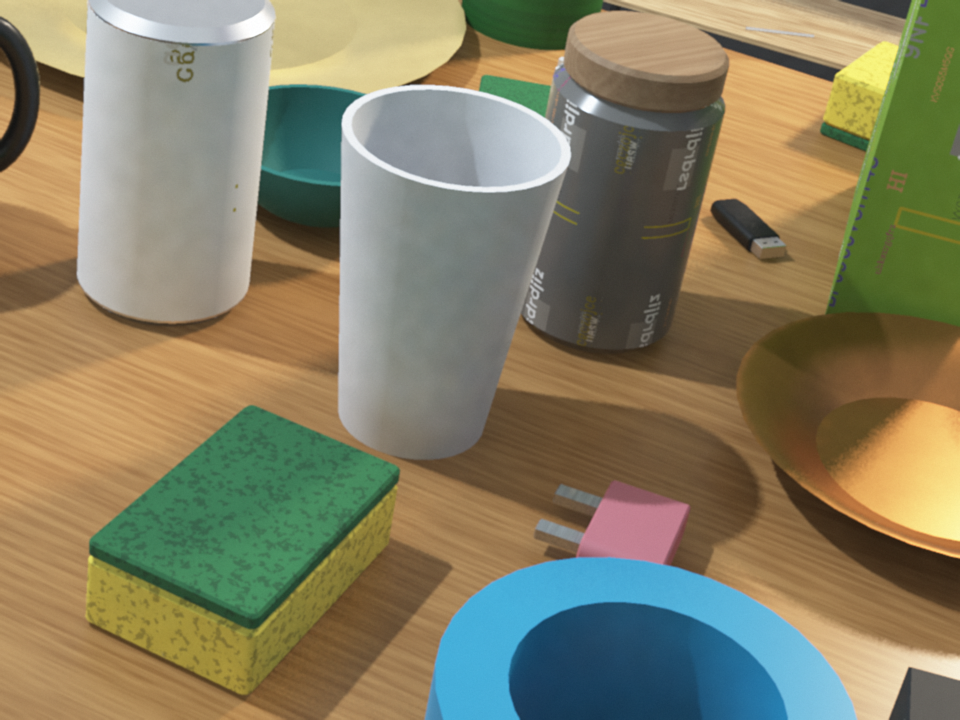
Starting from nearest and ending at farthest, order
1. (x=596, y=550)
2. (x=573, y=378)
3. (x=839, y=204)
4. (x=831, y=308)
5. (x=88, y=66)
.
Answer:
(x=596, y=550)
(x=88, y=66)
(x=573, y=378)
(x=831, y=308)
(x=839, y=204)

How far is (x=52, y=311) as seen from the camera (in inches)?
26.71

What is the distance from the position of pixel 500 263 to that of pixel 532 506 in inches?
3.54

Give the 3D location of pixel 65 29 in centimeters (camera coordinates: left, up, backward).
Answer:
(20.1, 16.0, -87.2)

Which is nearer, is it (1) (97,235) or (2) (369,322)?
(2) (369,322)

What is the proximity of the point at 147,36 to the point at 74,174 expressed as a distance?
0.553ft

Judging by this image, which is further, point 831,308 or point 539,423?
point 831,308

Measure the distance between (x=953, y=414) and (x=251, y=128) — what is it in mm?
294

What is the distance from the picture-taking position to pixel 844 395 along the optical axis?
0.705 m

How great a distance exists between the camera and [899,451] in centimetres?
68.0

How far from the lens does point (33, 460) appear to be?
0.602 m

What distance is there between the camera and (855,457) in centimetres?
67.2

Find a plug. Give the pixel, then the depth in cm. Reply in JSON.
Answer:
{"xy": [748, 228], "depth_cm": 80.5}

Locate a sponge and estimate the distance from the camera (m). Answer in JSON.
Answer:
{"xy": [241, 547], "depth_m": 0.531}

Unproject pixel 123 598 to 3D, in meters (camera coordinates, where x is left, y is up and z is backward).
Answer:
(0.104, -0.070, -0.527)

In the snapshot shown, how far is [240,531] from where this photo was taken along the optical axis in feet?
1.761

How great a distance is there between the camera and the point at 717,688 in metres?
0.516

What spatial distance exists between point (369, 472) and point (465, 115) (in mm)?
138

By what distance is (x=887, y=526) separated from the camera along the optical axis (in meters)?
0.618
